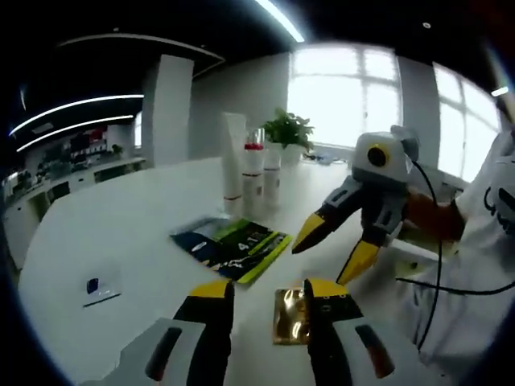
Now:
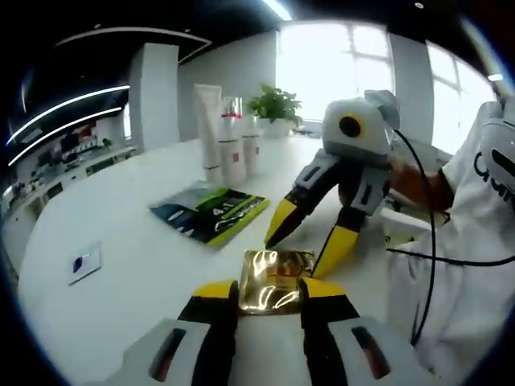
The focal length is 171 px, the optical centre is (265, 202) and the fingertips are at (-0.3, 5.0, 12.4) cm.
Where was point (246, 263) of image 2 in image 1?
[277, 300]
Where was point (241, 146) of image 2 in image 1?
[263, 179]
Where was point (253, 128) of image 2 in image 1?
[276, 161]
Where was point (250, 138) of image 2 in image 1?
[272, 171]
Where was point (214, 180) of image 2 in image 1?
[234, 211]
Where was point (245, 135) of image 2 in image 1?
[267, 168]
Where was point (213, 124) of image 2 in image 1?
[237, 155]
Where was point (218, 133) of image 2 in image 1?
[242, 164]
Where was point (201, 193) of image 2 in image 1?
[222, 223]
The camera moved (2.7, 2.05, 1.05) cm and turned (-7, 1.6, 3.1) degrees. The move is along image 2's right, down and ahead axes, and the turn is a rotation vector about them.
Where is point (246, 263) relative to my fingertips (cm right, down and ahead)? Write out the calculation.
Match in image 1: (277, 300)
Lens distortion: too large to triangulate
Depth ~ 13.8 cm
Right of the camera ~ -1.6 cm
Down from the camera ~ 5.2 cm
From the fingertips = (right, down, depth) - fingertips = (-1.6, 5.2, 13.8) - (-0.3, 5.0, 12.4) = (-1.3, 0.2, 1.4) cm
Between the fingers? maybe
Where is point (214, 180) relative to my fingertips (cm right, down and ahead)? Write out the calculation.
Match in image 1: (234, 211)
Lens distortion: too large to triangulate
Depth ~ 29.5 cm
Right of the camera ~ -9.1 cm
Down from the camera ~ -3.9 cm
From the fingertips = (right, down, depth) - fingertips = (-9.1, -3.9, 29.5) - (-0.3, 5.0, 12.4) = (-8.8, -8.9, 17.1) cm
Between the fingers? no
